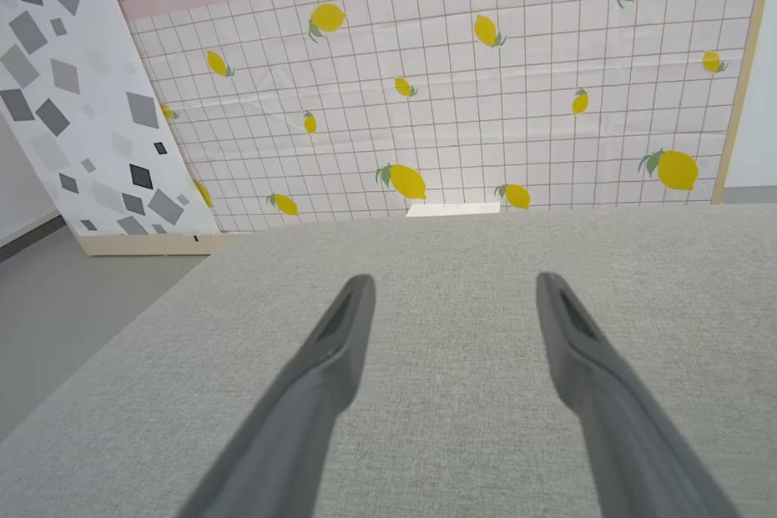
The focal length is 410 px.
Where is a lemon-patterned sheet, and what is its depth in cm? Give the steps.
Position in the image: (378, 94)
Endpoints: (163, 112), (736, 77)
Size in the image = √((736 − 163)² + (112 − 77)²) = 574 px
True size ≈ 126.7 cm
Depth = focal length × true size / size in the image = 410 × 126.7 / 574 = 90.5 cm
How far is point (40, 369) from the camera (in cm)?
93.7
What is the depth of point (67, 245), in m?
1.541
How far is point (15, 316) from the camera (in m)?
1.153
